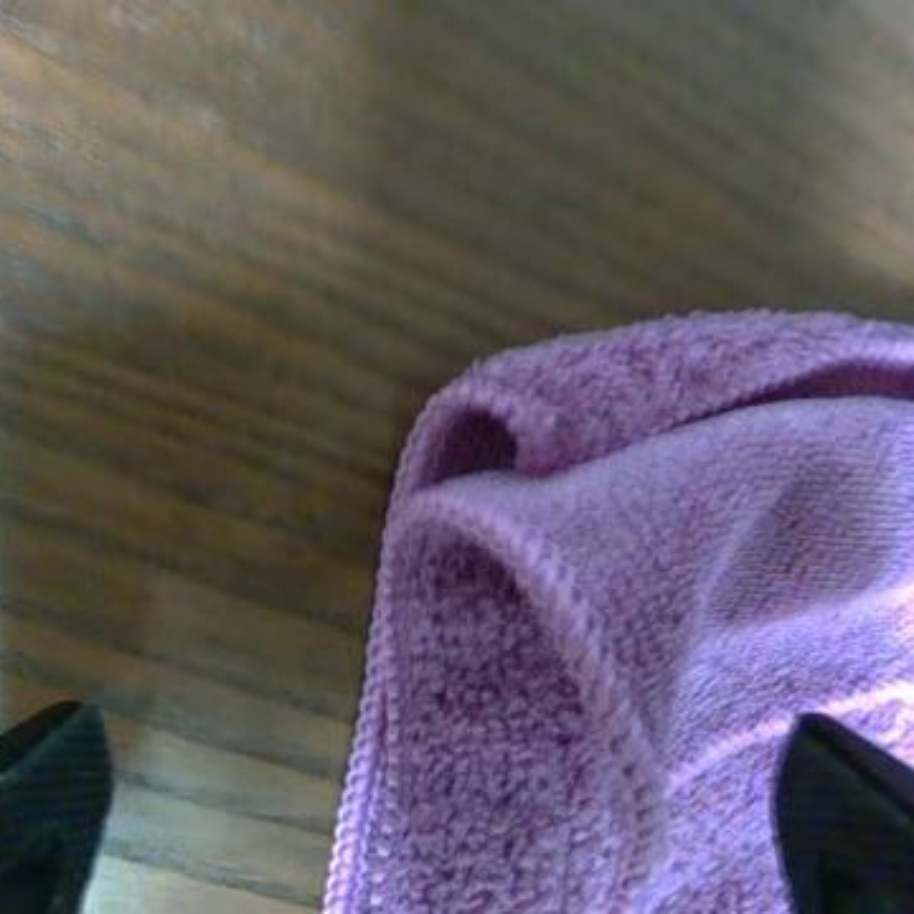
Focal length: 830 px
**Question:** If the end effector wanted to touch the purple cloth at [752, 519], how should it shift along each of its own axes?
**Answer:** Right by 4.3 cm, then up by 1.7 cm, then forward by 2.4 cm.

